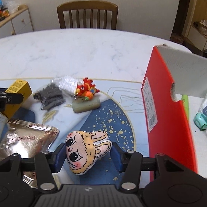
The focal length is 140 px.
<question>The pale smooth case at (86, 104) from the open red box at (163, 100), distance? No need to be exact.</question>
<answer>13 cm</answer>
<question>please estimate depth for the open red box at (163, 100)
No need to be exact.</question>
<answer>18 cm</answer>
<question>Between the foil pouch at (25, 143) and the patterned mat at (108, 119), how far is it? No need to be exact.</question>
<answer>14 cm</answer>
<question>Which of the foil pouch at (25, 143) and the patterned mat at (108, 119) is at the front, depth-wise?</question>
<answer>the foil pouch</answer>
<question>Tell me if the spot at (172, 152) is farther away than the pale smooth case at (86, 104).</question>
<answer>no</answer>
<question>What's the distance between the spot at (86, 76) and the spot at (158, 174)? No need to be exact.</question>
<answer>27 cm</answer>
